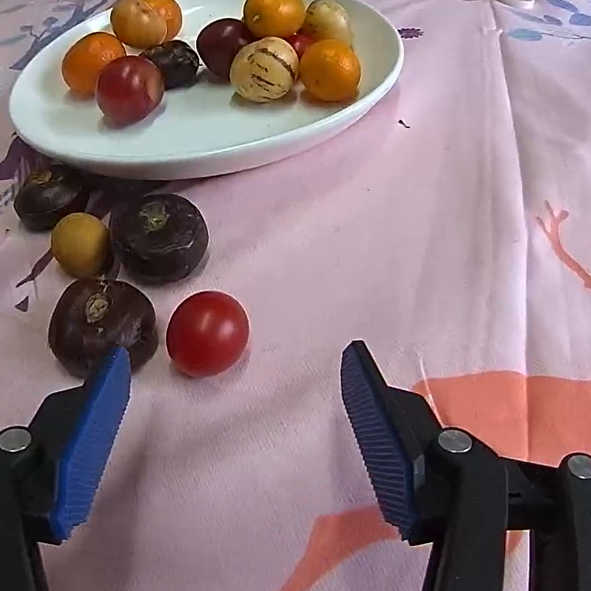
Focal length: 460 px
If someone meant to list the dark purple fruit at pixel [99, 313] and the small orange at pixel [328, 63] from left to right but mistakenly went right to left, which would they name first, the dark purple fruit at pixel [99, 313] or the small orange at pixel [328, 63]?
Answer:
The small orange.
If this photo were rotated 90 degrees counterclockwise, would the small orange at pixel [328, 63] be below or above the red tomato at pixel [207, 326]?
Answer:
Above.
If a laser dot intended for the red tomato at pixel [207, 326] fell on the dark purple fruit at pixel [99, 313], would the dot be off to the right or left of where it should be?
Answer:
Left.
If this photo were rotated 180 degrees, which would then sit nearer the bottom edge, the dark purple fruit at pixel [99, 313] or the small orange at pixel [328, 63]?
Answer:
The small orange.
